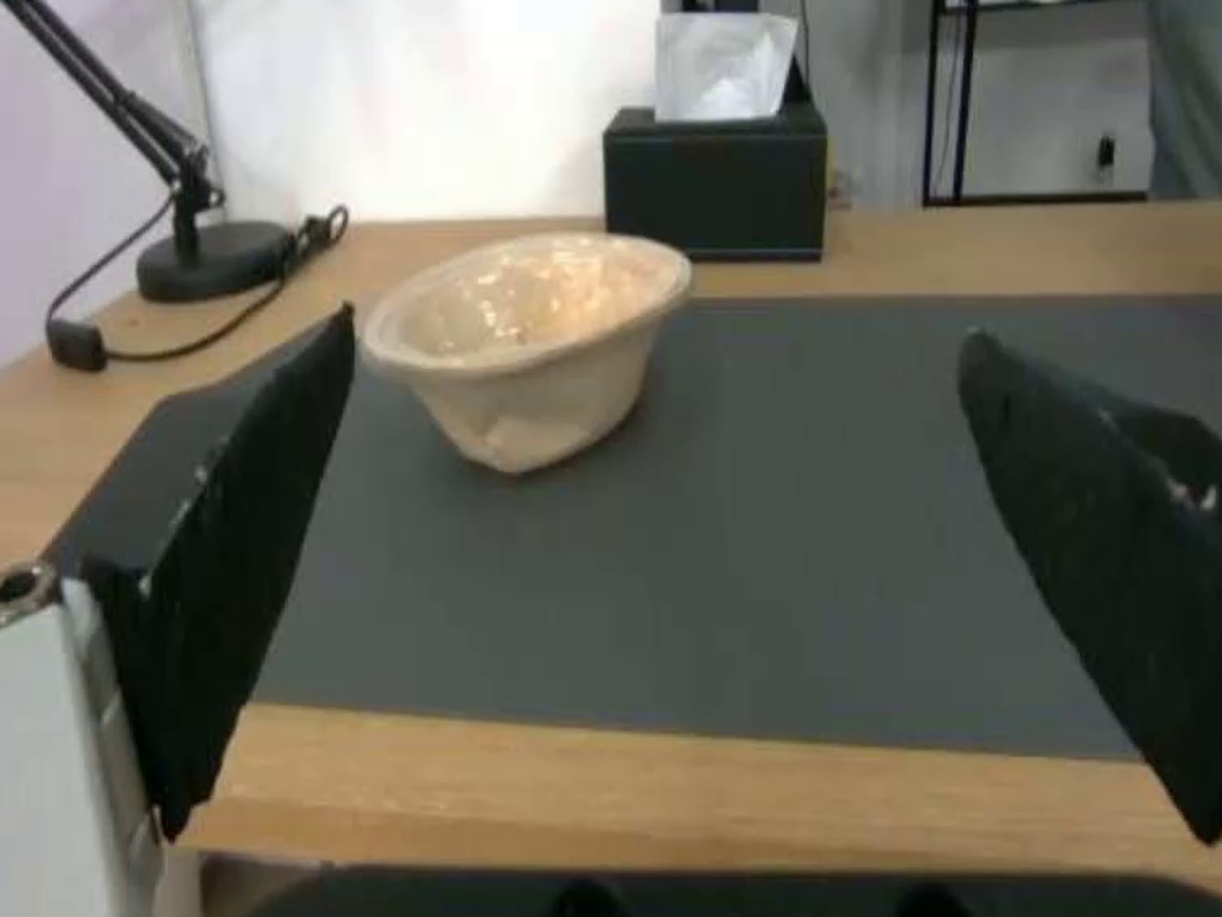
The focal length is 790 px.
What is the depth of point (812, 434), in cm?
48.1
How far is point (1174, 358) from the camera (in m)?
0.536
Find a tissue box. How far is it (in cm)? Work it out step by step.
Pixel: (710, 188)
Edges: (605, 182), (825, 182)
Apparent size = 825 − 605 = 220 px
Actual size ≈ 19.8 cm
Distance from the camera = focal length × actual size / apparent size = 790 × 19.8 / 220 = 71.1 cm
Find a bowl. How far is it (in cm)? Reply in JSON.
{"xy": [522, 366], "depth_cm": 40.1}
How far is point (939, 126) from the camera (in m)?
2.785
